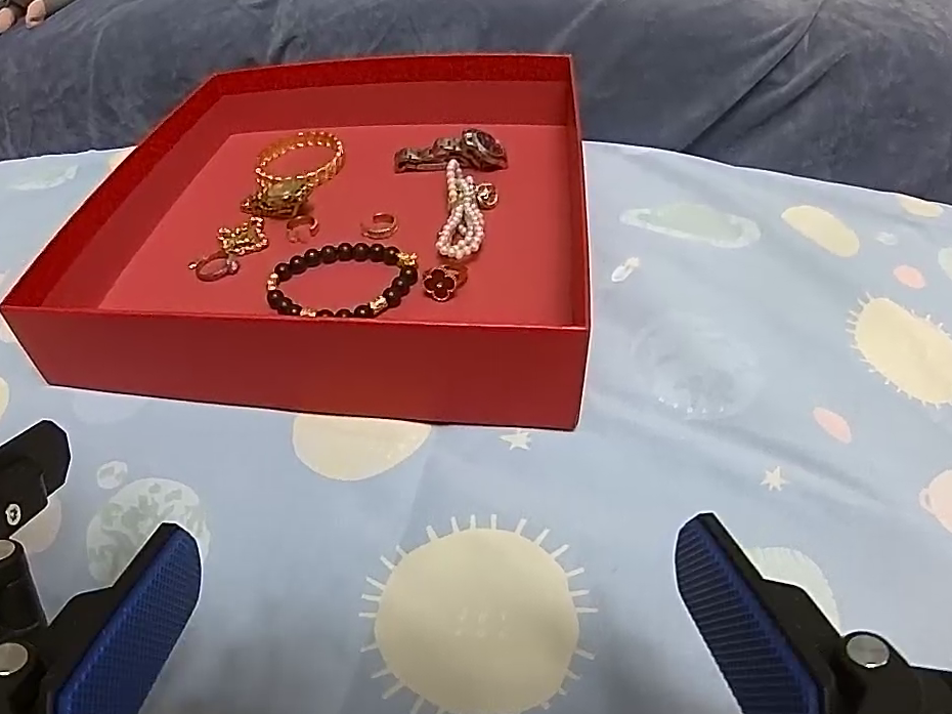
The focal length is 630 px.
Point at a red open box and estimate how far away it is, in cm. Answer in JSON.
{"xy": [289, 377], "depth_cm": 22.2}
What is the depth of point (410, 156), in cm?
34.8
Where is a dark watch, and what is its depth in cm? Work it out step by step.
Location: (456, 153)
Opposite edges: (398, 151), (505, 149)
Apparent size = √((505 - 398)² + (151 - 149)²) = 107 px
Real size ≈ 6.1 cm
Depth = focal length × real size / apparent size = 630 × 6.1 / 107 = 35.9 cm
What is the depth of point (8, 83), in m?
0.869
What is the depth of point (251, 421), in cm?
23.7
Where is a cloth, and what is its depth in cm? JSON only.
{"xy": [895, 396], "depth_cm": 21.3}
